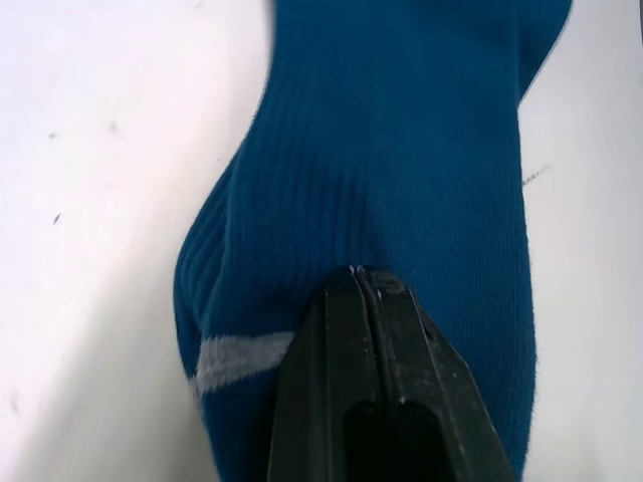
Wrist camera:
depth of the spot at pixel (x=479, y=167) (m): 0.113
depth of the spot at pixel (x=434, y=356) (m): 0.062
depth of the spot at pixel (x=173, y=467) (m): 0.075
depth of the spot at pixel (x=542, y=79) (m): 0.133
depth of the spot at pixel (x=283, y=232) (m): 0.088
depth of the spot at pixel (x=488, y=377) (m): 0.085
